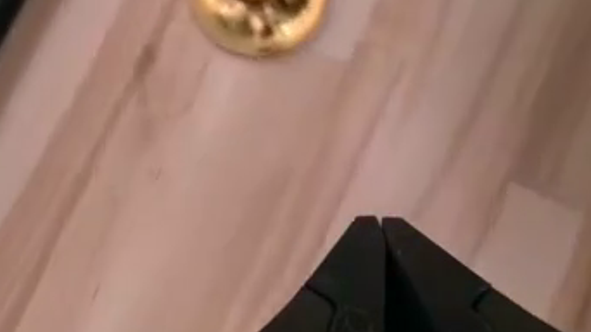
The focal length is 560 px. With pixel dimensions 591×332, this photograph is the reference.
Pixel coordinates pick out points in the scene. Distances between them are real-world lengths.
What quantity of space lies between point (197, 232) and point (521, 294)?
0.159 metres

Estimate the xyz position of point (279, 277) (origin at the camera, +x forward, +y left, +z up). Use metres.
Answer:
(0.269, 0.007, -0.053)

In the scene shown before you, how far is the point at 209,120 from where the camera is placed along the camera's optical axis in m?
0.273

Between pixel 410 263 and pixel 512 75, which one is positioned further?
pixel 512 75

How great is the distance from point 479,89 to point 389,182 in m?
0.065

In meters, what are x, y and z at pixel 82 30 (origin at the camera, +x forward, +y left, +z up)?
(0.276, 0.103, 0.066)

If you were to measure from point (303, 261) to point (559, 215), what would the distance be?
12.8 centimetres

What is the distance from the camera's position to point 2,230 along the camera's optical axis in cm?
27.1

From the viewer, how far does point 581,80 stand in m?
0.273

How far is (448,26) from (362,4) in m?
0.045

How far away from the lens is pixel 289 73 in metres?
0.274

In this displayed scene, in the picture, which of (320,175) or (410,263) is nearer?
(410,263)

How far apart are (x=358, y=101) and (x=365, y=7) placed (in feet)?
0.156

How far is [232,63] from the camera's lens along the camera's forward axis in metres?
0.275

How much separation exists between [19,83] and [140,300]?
118 mm

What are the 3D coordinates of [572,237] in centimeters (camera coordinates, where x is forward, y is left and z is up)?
(26.8, -13.7, -3.6)

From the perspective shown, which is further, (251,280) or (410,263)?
(251,280)

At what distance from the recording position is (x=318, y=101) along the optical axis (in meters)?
0.274

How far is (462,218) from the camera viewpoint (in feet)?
0.884

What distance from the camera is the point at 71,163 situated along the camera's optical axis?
0.272m

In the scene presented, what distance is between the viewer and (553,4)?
0.276 meters
